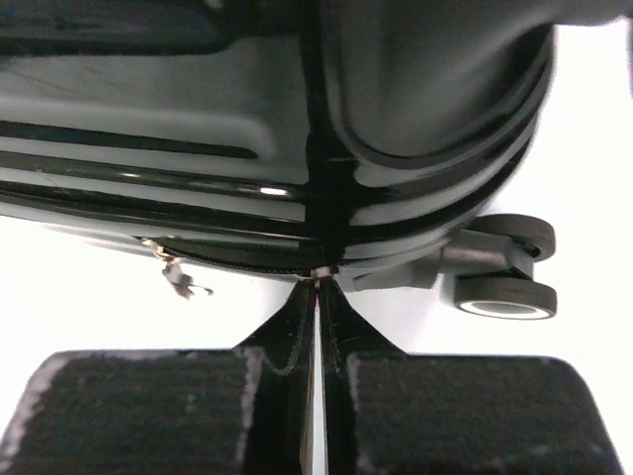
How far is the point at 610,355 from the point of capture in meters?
0.239

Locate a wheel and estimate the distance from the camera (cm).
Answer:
[499, 291], 21.7 cm

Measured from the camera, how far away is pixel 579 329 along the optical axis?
24.6 cm

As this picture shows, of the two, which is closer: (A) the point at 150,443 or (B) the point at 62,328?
(A) the point at 150,443

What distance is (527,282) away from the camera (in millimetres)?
216

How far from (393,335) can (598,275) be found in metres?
0.143

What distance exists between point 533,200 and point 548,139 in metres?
0.050

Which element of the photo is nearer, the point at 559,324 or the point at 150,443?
the point at 150,443

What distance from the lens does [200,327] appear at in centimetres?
26.2

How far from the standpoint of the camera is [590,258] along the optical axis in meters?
0.258

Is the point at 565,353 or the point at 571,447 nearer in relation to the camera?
the point at 571,447

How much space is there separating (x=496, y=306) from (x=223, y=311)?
17.8cm

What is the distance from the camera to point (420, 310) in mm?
257

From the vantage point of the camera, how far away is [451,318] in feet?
0.833

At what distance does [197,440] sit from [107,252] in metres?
0.292

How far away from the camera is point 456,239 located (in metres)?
0.220

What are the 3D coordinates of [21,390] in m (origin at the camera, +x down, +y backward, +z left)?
(0.106, -0.254, 0.195)

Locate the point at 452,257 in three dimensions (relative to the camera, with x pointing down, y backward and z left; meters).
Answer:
(0.015, -0.220, -0.077)
